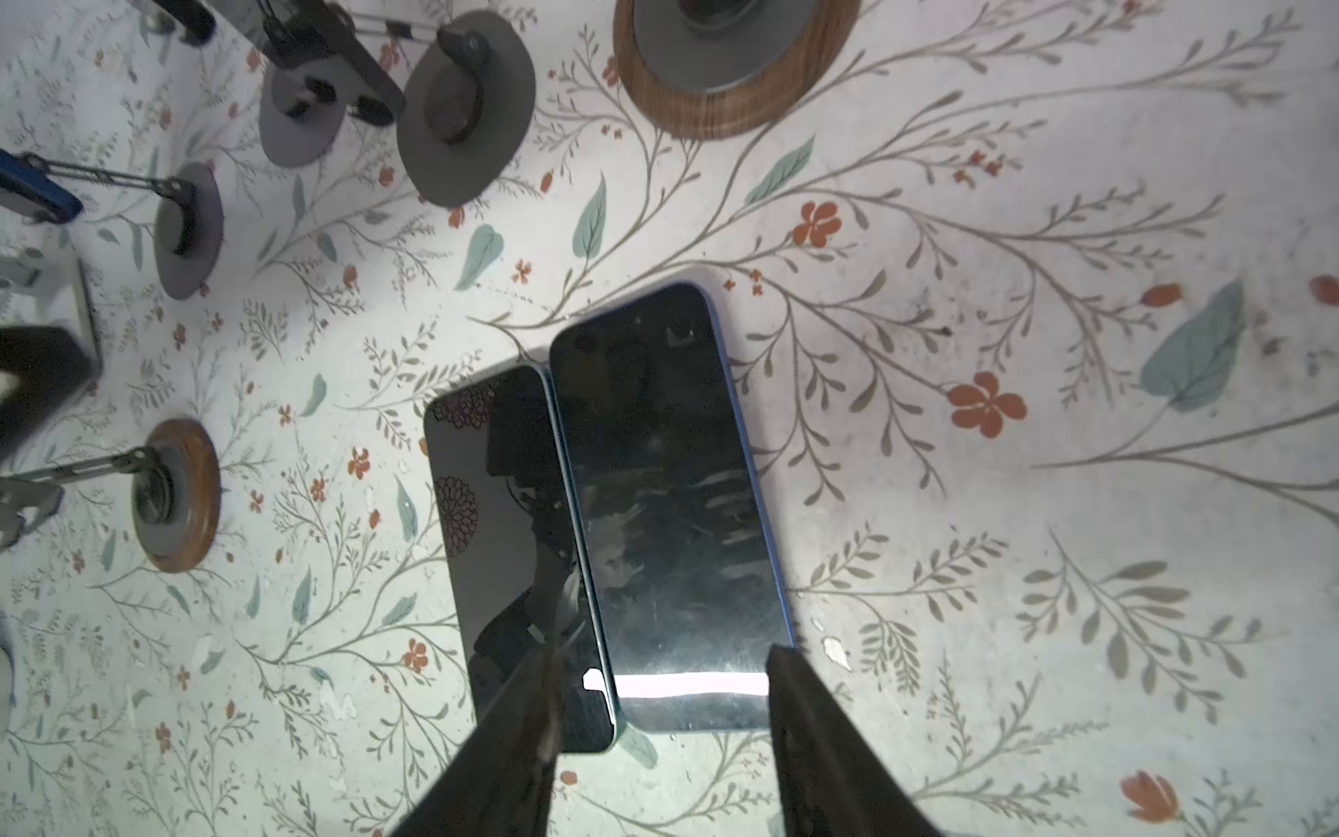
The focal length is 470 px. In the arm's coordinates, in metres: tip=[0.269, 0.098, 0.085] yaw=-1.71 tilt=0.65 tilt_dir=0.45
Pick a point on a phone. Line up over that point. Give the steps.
Phone: pixel (685, 577)
Spot straight below the gripper: (748, 582)
Offset right in the image ≈ -0.023 m
Offset up in the image ≈ -0.001 m
Image right, in the arm's axes = (cos(yaw), sin(yaw)) = (cos(-1.71), sin(-1.71)) = (-0.139, -0.990)
Image up, in the arm's axes = (-sin(yaw), cos(yaw)) = (0.990, -0.139)
Move = offset right × image right + offset up × image up = -0.023 × (-0.139, -0.990) + (-0.001) × (0.990, -0.139) = (0.002, 0.023) m
New position = tip + move = (0.269, 0.098) + (0.002, 0.023) = (0.271, 0.121) m
Distance to move = √(0.002² + 0.023²) = 0.023 m
Already lined up (within 0.02 m)? 0.023 ≥ 0.02, so no
